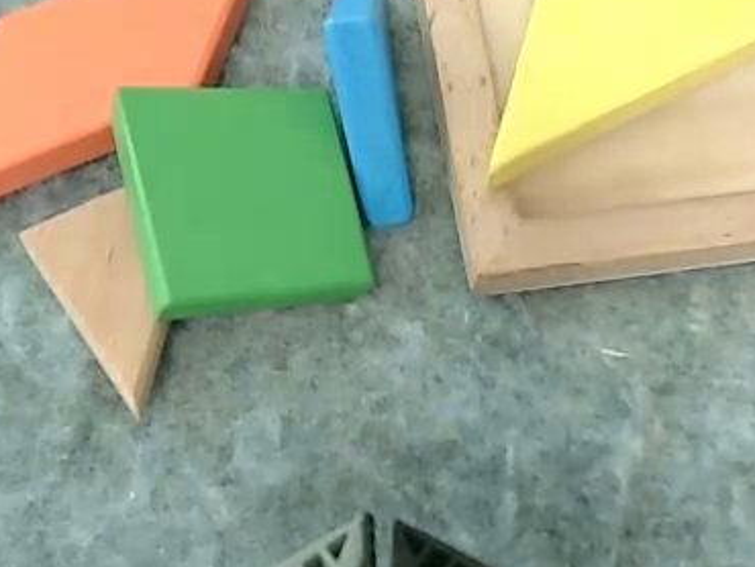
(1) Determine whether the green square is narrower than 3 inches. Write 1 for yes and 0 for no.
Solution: 1
